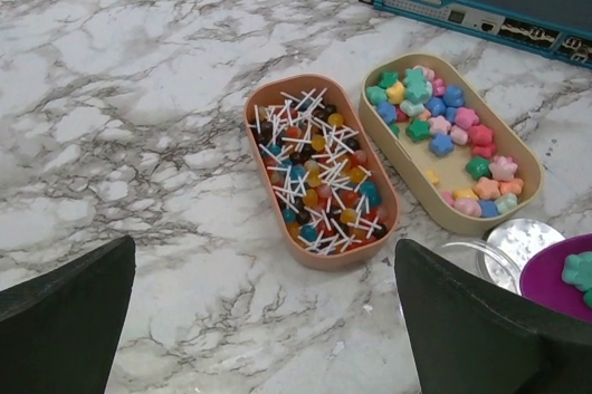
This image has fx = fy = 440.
Tell me how far the end effector's fingertips are from the beige oval tray located at (410, 157). Answer in a sentence.
=> Measured at the fingertips, my distance to the beige oval tray located at (410, 157) is 0.275 meters.
Tell me how far the end effector's fingertips are from the purple scoop located at (542, 286). Answer in a sentence.
=> Measured at the fingertips, my distance to the purple scoop located at (542, 286) is 0.211 meters.
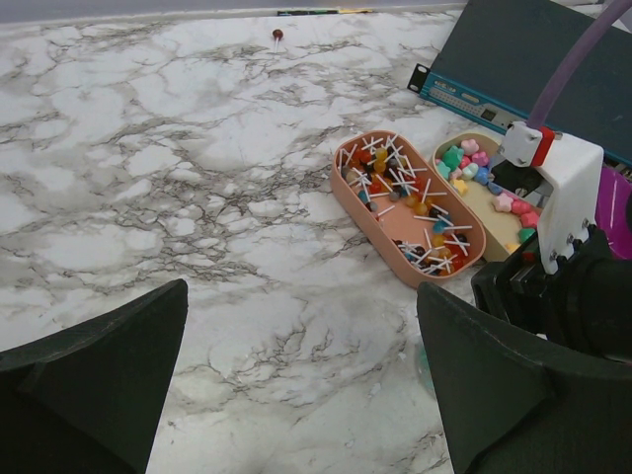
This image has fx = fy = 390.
Tell me how far the end effector's fingertips are from the beige oval tray located at (396, 226). Answer in a sentence.
=> Measured at the fingertips, my distance to the beige oval tray located at (396, 226) is 0.311 meters.
